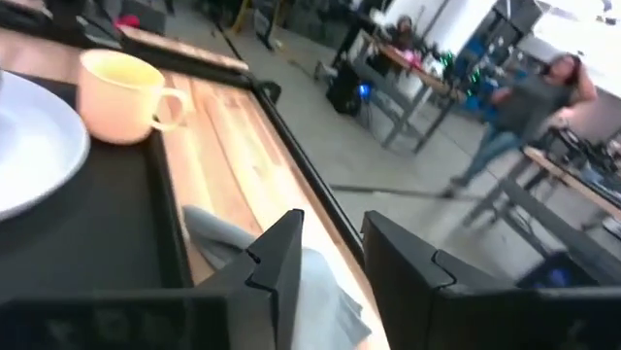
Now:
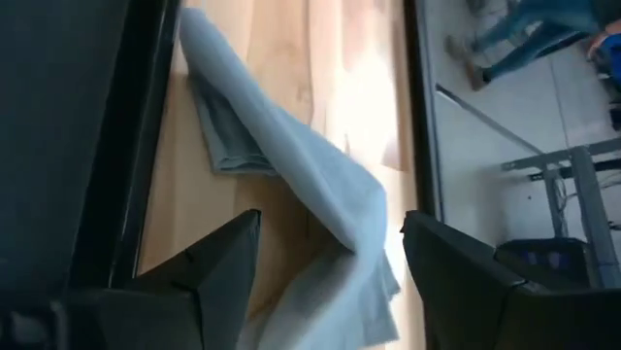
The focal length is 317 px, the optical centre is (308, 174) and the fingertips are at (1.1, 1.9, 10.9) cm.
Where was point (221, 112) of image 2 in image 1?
[216, 245]
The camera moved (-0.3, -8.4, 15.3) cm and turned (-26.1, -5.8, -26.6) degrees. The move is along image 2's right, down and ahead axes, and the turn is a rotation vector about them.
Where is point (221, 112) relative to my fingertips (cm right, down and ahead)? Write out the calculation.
Same point in image 1: (216, 245)
Lens distortion: small
Corrected for the turn = (216, 245) rotated by (26.1, 5.8, 26.6) degrees = (259, 61)
Disparity in y = 61 − 112 = -51 px
Pixels from centre = 61 − 174 = -113 px
Depth = (focal length × move down − pixels from centre × move ahead) ÷ disparity = (317 × (-8.4) − (-113) × 15.3) ÷ (-51) = (-2662.8 − (-1728.9)) ÷ (-51) = -933.9 ÷ (-51) = 18.3 cm
Right of the camera = (x − centre x) × depth ÷ focal length = (221 − 308) × 18.3 ÷ 317 = -5.0 cm
Down from the camera = (y − centre y) × depth ÷ focal length = (112 − 174) × 18.3 ÷ 317 = -3.6 cm
From the fingertips = (right, down, depth) − fingertips = (-5.0, -3.6, 18.3) − (1.1, 1.9, 10.9) = (-6.1, -5.5, 7.4) cm
Is that point where the fingertips would close? no
